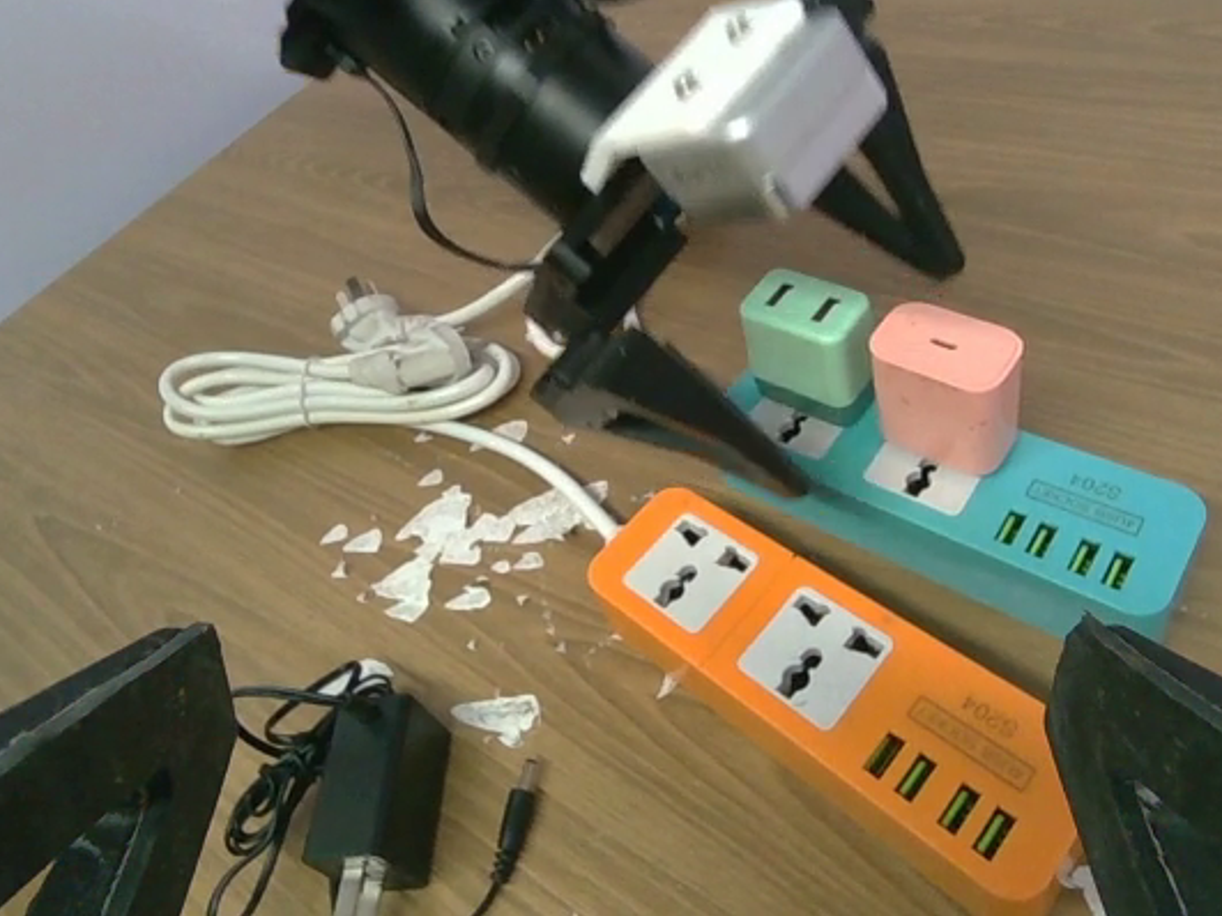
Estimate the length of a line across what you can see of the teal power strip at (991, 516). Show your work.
Physical size ≈ 12.3 cm
Edge pixels: (788, 447), (1181, 581)
Size in the image = √((1181 - 788)² + (581 - 447)²) = 415 px
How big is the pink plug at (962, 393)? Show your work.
Physical size ≈ 4.4 cm
Edge pixels: (872, 365), (1017, 410)
Size in the image = √((1017 - 872)² + (410 - 365)²) = 152 px
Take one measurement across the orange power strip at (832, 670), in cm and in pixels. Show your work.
Physical size ≈ 15.7 cm
Edge pixels: (635, 515), (1069, 857)
Size in the image = √((1069 - 635)² + (857 - 515)²) = 553 px
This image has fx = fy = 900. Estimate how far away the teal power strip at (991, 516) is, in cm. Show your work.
Depth = focal length × physical size / size in the image = 900 × 12.3 / 415 = 26.7 cm
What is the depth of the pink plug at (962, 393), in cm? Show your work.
Depth = focal length × physical size / size in the image = 900 × 4.4 / 152 = 26.1 cm
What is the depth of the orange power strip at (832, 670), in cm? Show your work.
Depth = focal length × physical size / size in the image = 900 × 15.7 / 553 = 25.6 cm
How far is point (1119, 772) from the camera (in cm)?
8.3
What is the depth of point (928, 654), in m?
0.253
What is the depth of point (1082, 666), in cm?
9.0
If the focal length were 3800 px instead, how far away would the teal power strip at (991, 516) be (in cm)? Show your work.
Depth = focal length × physical size / size in the image = 3800 × 12.3 / 415 = 112.6 cm
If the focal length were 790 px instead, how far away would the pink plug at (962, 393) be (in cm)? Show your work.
Depth = focal length × physical size / size in the image = 790 × 4.4 / 152 = 22.9 cm
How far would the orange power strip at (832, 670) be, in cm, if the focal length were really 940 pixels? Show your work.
Depth = focal length × physical size / size in the image = 940 × 15.7 / 553 = 26.7 cm
